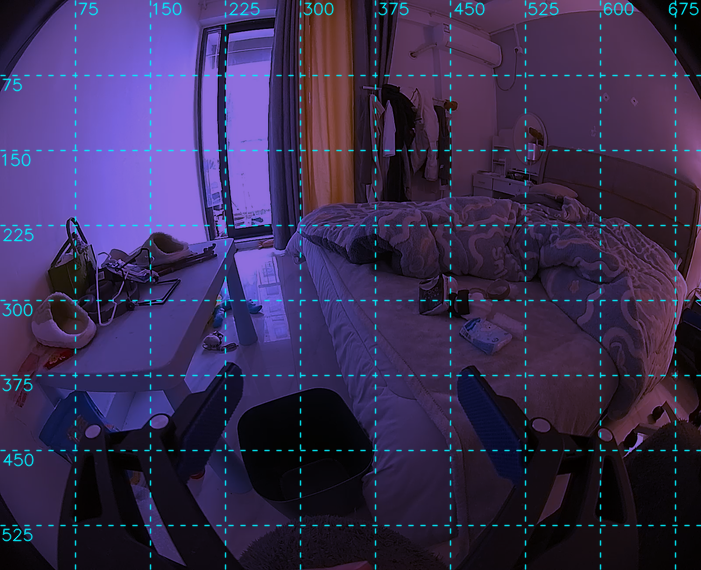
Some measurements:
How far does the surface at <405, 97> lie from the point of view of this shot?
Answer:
1.68 metres
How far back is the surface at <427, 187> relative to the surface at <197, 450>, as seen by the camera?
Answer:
2.23 metres
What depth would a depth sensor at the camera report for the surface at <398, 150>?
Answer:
1.87 metres
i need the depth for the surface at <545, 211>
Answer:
1.35 metres
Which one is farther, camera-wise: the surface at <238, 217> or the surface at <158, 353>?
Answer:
the surface at <238, 217>
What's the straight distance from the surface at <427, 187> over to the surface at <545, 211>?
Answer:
1.18 metres
